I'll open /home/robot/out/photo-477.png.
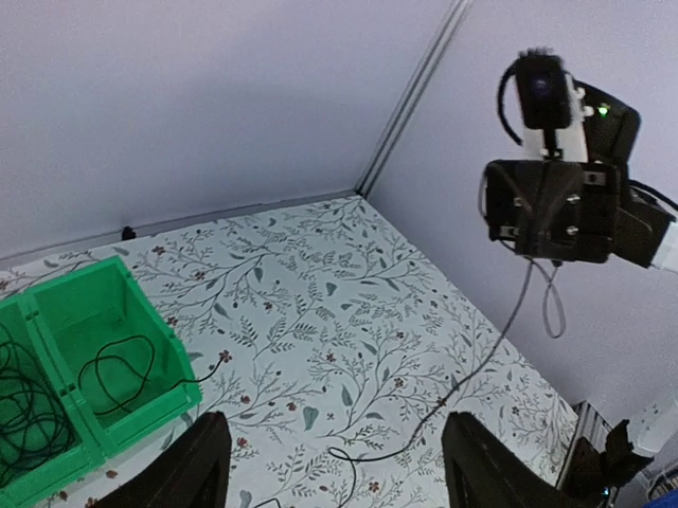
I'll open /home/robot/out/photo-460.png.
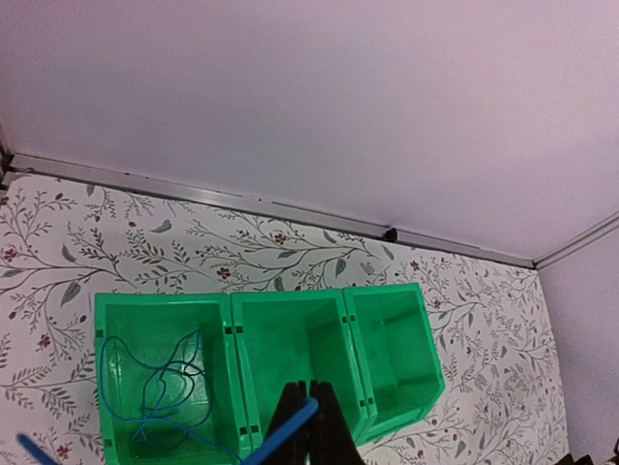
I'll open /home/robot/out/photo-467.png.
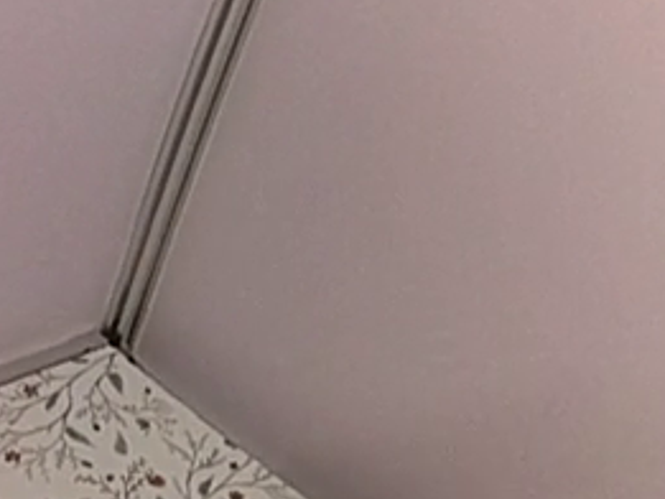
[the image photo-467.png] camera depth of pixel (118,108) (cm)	74.9
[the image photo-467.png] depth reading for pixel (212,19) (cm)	78.6
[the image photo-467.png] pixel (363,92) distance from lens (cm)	75.3
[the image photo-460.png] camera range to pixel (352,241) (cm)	49.0
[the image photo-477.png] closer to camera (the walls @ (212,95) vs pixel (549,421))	walls @ (212,95)
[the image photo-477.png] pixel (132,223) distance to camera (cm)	51.1
